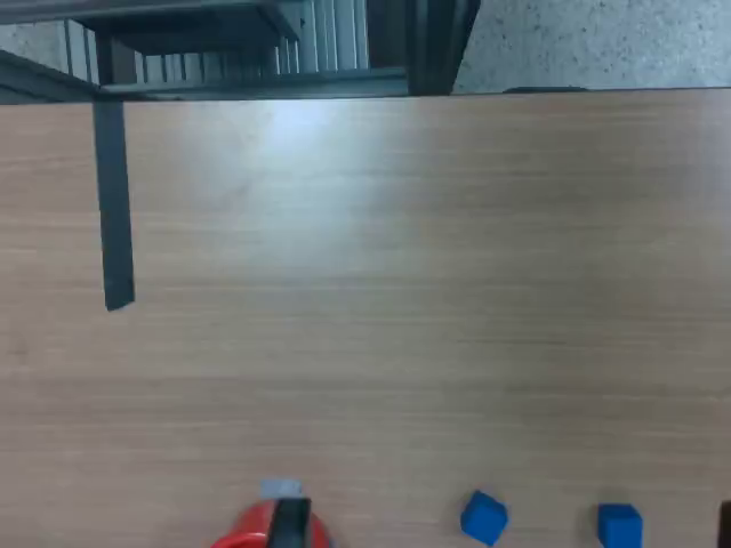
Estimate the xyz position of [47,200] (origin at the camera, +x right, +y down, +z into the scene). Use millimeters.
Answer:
(-242, -58, 537)

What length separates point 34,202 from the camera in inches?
21.19

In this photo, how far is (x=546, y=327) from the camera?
0.52 m

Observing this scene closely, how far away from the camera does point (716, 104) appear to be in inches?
19.48

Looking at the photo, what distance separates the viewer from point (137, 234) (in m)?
0.54

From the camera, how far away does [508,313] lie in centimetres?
52.0

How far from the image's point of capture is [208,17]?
809mm

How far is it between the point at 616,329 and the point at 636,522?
0.455ft

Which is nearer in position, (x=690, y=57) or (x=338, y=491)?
(x=338, y=491)

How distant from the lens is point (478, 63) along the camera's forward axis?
124.2cm

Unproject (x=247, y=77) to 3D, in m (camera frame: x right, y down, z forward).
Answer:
(-0.183, -0.311, 1.094)

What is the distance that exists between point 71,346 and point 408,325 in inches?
10.35

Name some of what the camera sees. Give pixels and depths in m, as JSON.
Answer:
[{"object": "dark strip", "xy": [114, 204], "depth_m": 0.534}]

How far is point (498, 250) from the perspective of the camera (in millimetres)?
516

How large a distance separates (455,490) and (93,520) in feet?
0.94

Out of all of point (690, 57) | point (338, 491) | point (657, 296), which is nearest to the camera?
point (657, 296)

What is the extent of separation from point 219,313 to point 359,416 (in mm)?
133

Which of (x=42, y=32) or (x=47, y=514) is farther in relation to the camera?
(x=42, y=32)
